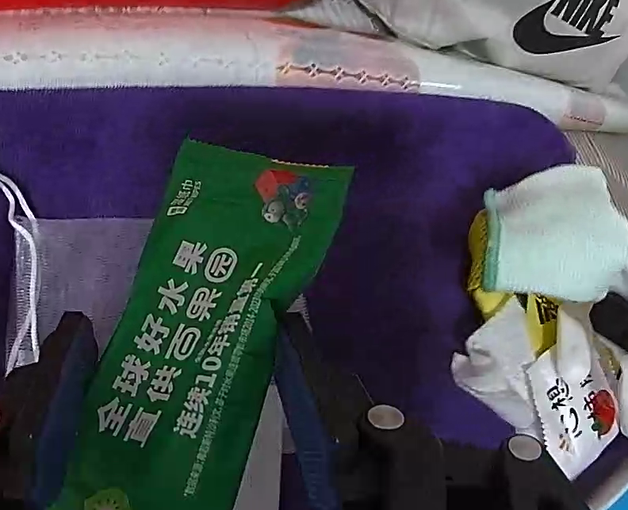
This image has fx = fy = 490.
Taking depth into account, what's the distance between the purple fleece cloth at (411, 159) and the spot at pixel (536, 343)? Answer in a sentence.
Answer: That's roughly 10.8 cm.
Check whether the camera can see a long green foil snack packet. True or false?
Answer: true
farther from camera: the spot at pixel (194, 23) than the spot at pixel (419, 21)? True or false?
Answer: false
